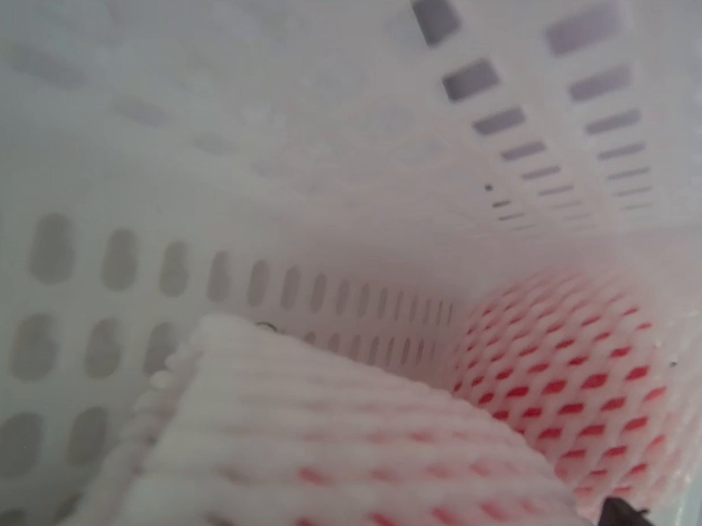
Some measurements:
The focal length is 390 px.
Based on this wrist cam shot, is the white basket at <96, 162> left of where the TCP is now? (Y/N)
Y.
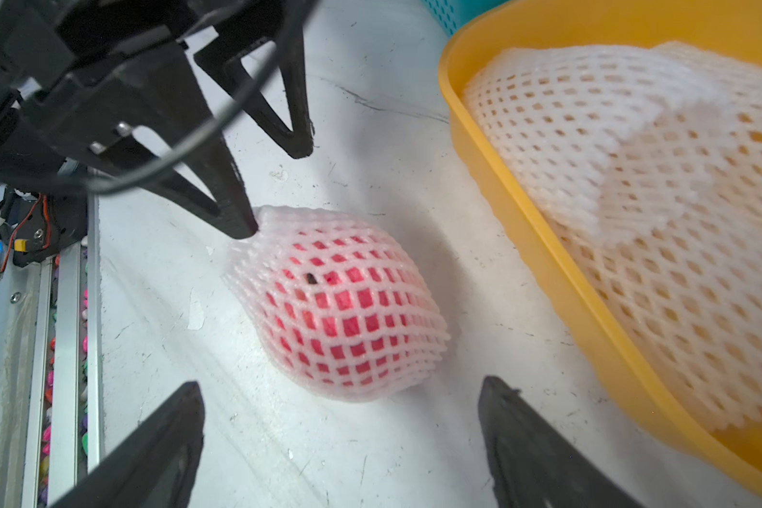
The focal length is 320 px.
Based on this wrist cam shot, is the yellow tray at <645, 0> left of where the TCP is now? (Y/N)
N.
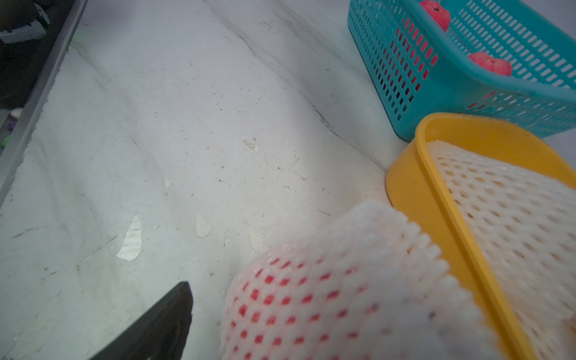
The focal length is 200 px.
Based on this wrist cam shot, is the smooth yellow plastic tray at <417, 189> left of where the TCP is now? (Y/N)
N.
